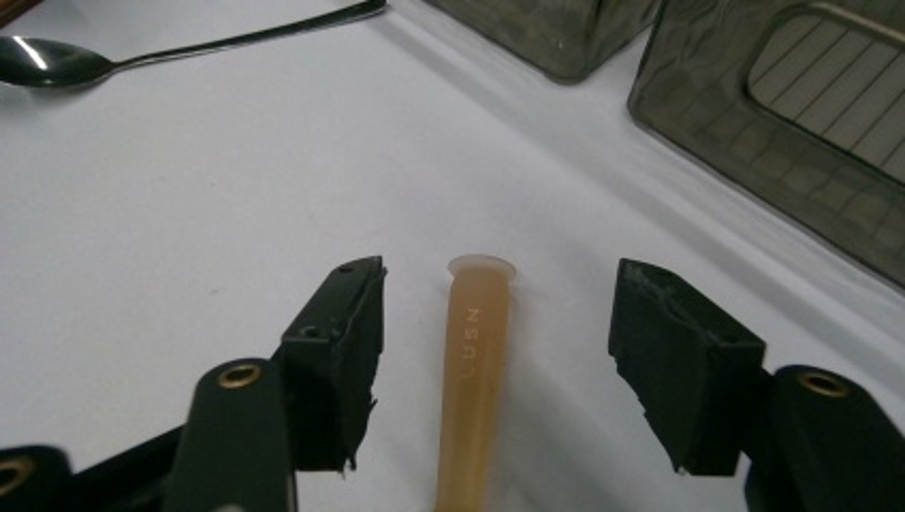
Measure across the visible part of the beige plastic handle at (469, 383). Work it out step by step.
Actual size ≈ 1.5 cm
Edges: (445, 382), (500, 385)
Size in the image = √((500 - 445)² + (385 - 382)²) = 55 px
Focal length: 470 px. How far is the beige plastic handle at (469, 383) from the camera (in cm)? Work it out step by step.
Depth = focal length · actual size / size in the image = 470 · 1.5 / 55 = 12.8 cm
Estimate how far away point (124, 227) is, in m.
0.175
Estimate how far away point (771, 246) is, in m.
0.149
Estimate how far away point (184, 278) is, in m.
0.162
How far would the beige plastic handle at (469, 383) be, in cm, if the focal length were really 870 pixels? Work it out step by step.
Depth = focal length · actual size / size in the image = 870 · 1.5 / 55 = 23.7 cm
